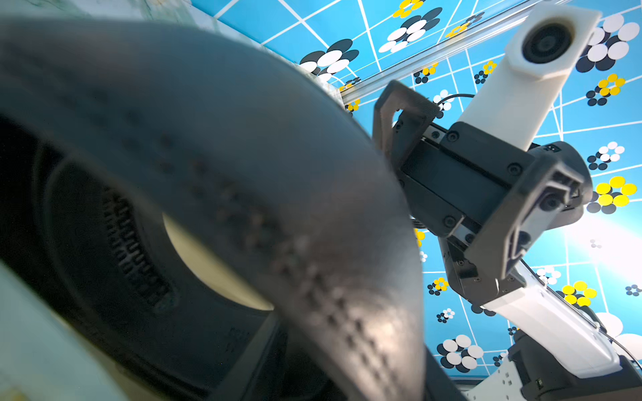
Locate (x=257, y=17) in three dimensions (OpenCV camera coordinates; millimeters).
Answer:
(-98, -213, 298)

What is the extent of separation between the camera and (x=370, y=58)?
0.551m

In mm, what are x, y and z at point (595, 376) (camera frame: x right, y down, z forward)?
(328, 221, 280)

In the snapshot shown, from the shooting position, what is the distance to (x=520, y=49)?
148 mm

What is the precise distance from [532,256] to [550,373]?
438 mm

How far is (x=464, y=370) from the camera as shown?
30.81 inches

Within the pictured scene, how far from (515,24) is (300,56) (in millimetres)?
540

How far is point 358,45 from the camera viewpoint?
471 millimetres

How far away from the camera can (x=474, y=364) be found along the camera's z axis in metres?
0.766

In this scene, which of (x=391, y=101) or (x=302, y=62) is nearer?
(x=391, y=101)

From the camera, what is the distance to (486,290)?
227mm

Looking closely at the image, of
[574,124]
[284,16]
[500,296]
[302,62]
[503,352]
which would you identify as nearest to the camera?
[500,296]

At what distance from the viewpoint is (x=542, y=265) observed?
0.644 metres

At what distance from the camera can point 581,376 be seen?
28.6 cm

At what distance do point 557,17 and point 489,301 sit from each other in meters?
0.235

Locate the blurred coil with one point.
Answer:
(243, 156)

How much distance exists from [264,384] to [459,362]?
100.3 cm
